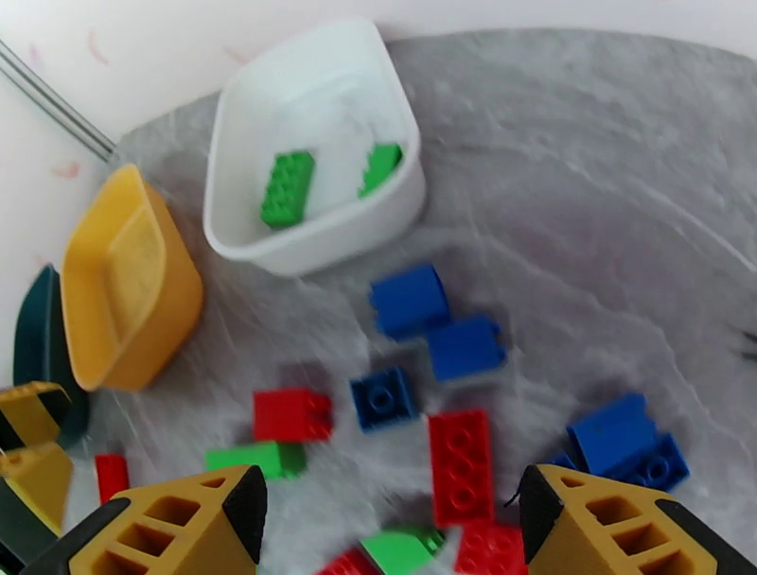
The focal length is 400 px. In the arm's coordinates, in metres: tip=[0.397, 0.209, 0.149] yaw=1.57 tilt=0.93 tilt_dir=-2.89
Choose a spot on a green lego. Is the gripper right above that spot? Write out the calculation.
Green lego: pixel (282, 208)
Going straight down, the gripper lands at: (464, 467)
Offset right in the picture ≈ -0.125 m
Offset up in the picture ≈ 0.185 m
Picture right, in the arm's axes = (cos(yaw), sin(yaw)) = (cos(1.57), sin(1.57)) = (0.001, 1.000)
Picture up, in the arm's axes = (-sin(yaw), cos(yaw)) = (-1.000, 0.001)
Move = offset right × picture right + offset up × picture up = -0.125 × (0.001, 1.000) + 0.185 × (-1.000, 0.001) = (-0.185, -0.125) m
Target = tip + move = (0.397, 0.209) + (-0.185, -0.125) = (0.212, 0.084) m
Length of the move = √((-0.185)² + (-0.125)²) = 0.223 m
Lined up (within 0.02 m)? 0.223 ≥ 0.02, so no
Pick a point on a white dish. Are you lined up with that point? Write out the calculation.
White dish: pixel (325, 95)
Going straight down, the gripper lands at: (464, 467)
Offset right in the picture ≈ -0.111 m
Offset up in the picture ≈ 0.336 m
Picture right, in the arm's axes = (cos(yaw), sin(yaw)) = (cos(1.57), sin(1.57)) = (0.001, 1.000)
Picture up, in the arm's axes = (-sin(yaw), cos(yaw)) = (-1.000, 0.001)
Move = offset right × picture right + offset up × picture up = -0.111 × (0.001, 1.000) + 0.336 × (-1.000, 0.001) = (-0.336, -0.111) m
Target = tip + move = (0.397, 0.209) + (-0.336, -0.111) = (0.061, 0.098) m
Length of the move = √((-0.336)² + (-0.111)²) = 0.354 m
Lined up (within 0.02 m)? 0.354 ≥ 0.02, so no
